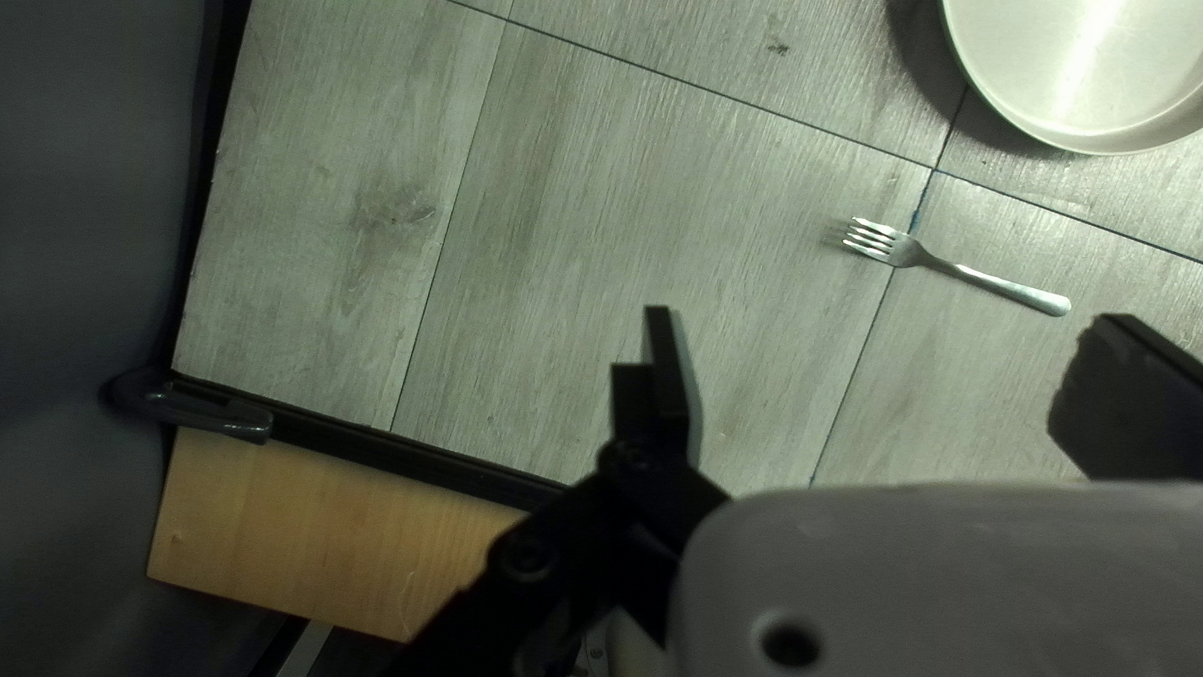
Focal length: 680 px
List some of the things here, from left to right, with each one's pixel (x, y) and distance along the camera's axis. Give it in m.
1. black clamp: [151, 392], 0.443 m
2. silver metal fork: [878, 242], 0.472 m
3. white plate: [1097, 77], 0.459 m

